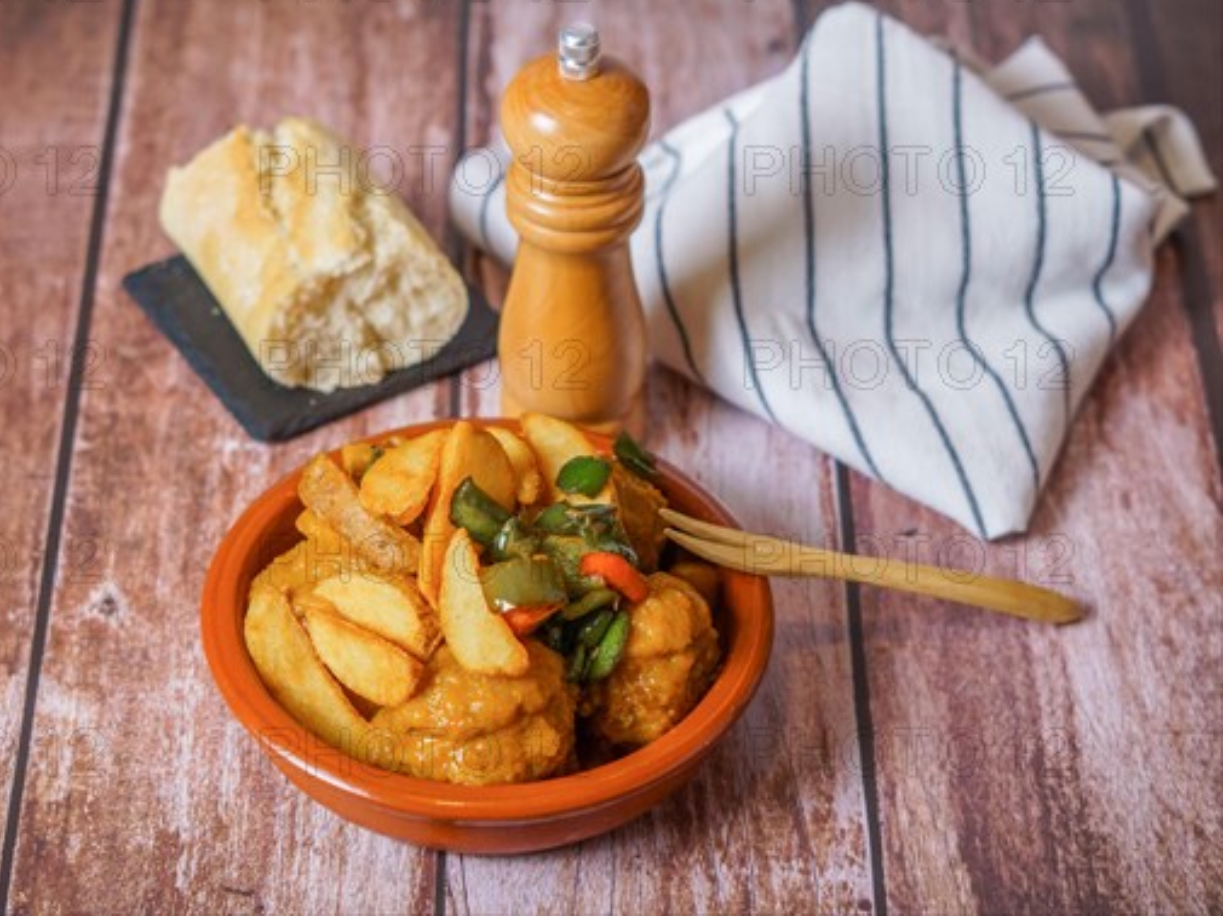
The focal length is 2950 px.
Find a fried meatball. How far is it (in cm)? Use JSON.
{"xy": [480, 723], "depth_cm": 81.1}
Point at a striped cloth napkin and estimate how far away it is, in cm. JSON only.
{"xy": [902, 253], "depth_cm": 100.8}
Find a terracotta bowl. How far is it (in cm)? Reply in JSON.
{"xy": [487, 803], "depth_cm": 80.9}
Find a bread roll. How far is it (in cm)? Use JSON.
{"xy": [311, 258], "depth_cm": 99.3}
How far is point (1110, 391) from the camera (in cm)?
102.0
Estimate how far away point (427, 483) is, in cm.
85.5
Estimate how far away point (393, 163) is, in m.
1.097
